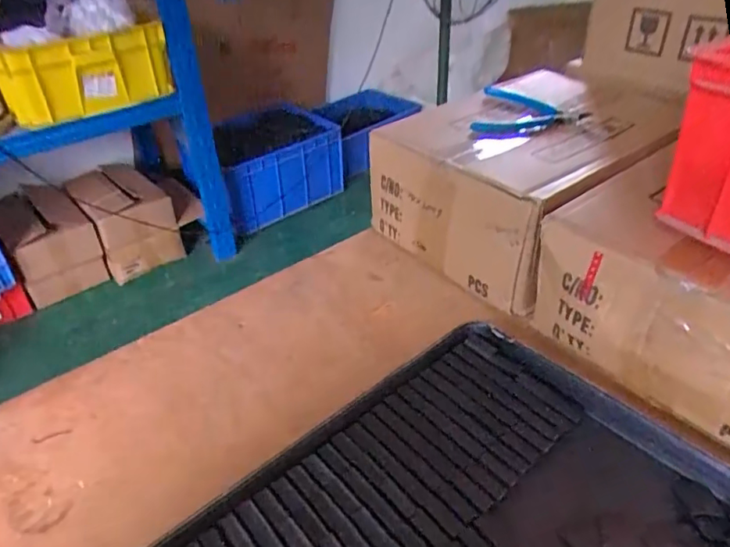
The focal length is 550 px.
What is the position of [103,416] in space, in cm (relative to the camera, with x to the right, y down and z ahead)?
(-23.9, 13.1, 50.0)

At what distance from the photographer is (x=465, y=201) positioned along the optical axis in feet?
1.866

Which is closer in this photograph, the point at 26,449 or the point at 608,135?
the point at 26,449

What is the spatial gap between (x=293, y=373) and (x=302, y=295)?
118 mm

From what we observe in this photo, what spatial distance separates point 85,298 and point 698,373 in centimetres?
195.4

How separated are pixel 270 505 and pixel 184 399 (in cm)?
15.0

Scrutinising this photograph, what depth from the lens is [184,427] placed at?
0.487 m

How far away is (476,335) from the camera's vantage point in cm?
53.5

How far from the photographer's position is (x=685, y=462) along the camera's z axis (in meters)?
0.425

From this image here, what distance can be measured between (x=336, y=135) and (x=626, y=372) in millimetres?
1580

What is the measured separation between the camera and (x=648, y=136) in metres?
0.608

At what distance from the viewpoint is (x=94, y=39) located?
1.501 metres

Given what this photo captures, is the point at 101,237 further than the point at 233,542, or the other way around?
the point at 101,237

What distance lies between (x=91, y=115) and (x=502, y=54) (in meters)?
1.583

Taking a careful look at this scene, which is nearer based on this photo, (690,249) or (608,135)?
(690,249)

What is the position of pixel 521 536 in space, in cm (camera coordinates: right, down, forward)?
(11.1, 18.5, 38.7)

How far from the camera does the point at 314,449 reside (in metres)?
0.440

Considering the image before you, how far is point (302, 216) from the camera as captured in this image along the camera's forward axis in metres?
2.131

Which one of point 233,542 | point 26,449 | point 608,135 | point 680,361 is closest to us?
point 233,542

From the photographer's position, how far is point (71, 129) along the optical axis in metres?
1.499

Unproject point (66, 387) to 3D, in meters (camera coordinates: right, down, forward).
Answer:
(-0.292, 0.112, 0.537)

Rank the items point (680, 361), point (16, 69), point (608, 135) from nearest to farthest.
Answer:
point (680, 361)
point (608, 135)
point (16, 69)

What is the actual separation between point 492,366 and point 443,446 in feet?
0.346
